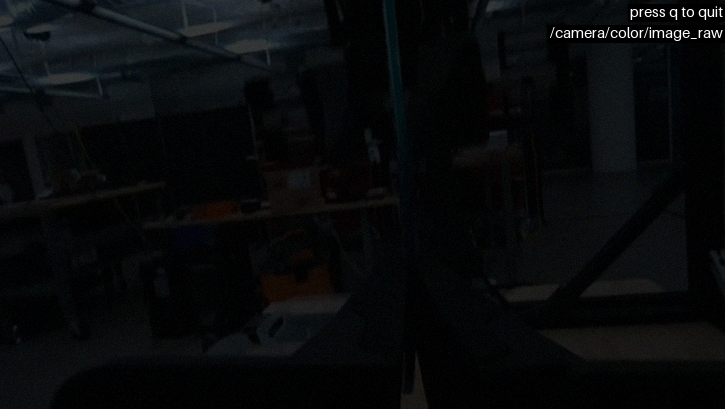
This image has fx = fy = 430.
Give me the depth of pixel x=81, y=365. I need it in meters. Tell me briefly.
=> Looks like 2.66 metres.
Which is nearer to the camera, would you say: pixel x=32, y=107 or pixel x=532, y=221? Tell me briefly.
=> Pixel x=532, y=221 is the nearer one.
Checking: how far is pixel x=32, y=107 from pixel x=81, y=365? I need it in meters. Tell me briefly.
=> Just about 3.51 metres.
